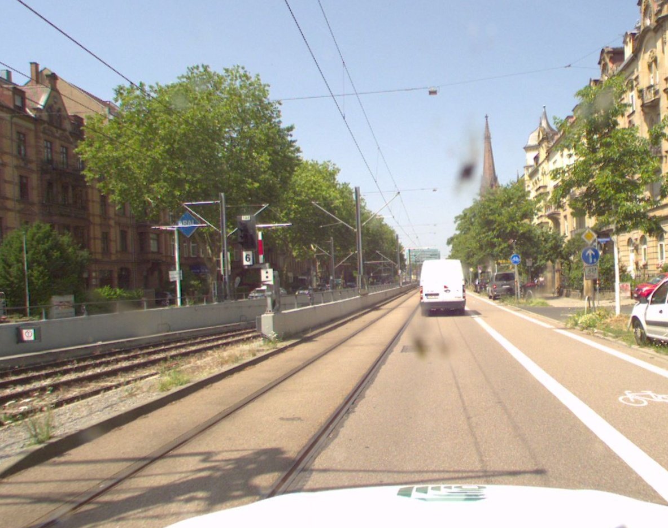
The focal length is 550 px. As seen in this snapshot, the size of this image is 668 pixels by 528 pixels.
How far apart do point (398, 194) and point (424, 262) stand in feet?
30.3

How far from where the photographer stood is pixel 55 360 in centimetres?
1794

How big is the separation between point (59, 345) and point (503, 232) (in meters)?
23.8

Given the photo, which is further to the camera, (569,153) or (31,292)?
(31,292)

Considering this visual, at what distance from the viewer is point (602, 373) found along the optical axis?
321 inches

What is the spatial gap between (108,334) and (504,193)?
22.6m

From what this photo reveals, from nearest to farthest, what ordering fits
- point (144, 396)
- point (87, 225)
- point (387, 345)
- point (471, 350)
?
point (144, 396) < point (471, 350) < point (387, 345) < point (87, 225)

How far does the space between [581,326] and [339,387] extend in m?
10.2

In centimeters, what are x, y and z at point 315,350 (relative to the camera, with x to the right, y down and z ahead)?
(-30, 202, 1311)

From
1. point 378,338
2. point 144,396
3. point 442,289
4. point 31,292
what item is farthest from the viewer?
point 31,292

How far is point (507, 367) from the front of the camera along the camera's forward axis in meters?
9.19

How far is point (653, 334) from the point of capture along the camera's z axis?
33.6 ft

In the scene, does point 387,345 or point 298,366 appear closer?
point 298,366

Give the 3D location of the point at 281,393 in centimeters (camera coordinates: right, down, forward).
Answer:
(-66, 183, 804)

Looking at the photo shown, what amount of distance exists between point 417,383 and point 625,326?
8206 millimetres

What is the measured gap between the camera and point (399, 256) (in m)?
65.7

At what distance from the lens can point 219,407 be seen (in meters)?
7.35

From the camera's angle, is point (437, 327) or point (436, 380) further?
point (437, 327)

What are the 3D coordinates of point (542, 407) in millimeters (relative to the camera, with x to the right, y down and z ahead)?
(2500, 1687, 6104)

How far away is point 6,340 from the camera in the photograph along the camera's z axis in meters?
17.4

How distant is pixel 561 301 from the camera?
3106cm

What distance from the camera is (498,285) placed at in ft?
124

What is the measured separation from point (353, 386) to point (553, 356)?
452cm
